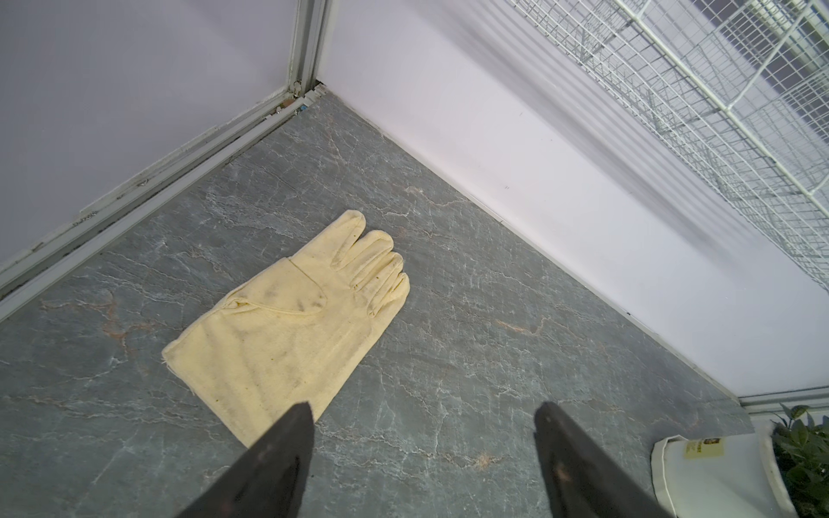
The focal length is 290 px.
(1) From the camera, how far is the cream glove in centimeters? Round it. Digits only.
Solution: 29
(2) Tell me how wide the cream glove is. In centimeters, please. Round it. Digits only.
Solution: 13
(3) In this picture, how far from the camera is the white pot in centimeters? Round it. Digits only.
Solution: 38
